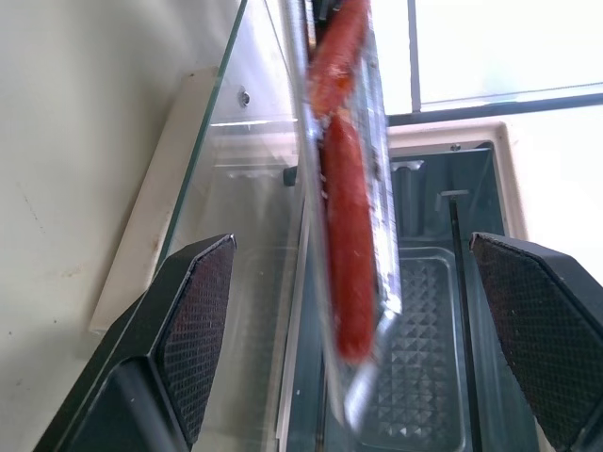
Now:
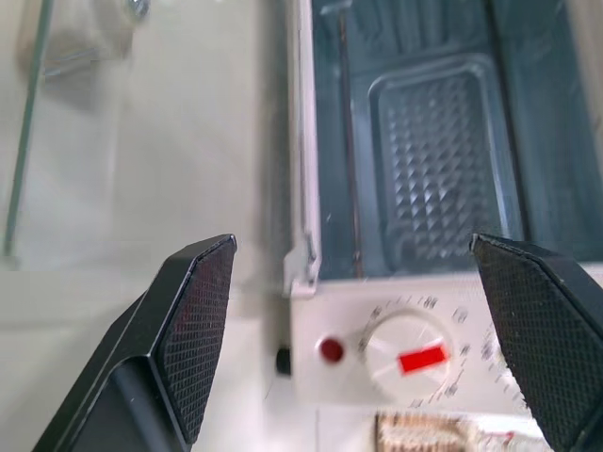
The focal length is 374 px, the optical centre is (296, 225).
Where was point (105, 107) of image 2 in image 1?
hidden
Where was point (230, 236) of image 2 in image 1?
on the gripper
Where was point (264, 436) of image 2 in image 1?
out of view
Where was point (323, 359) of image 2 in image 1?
out of view
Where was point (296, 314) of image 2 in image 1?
out of view
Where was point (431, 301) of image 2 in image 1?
out of view
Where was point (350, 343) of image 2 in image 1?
out of view
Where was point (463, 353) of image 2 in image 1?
out of view
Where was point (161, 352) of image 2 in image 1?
on the gripper
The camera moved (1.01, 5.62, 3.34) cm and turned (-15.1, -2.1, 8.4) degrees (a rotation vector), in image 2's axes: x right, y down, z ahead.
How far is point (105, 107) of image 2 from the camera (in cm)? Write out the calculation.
Match in image 1: hidden, so can't triangulate
Depth ~ 13.9 cm
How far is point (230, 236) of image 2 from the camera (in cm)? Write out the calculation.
Match in image 1: it moves with the camera, so can't triangulate
Depth ~ 9.9 cm
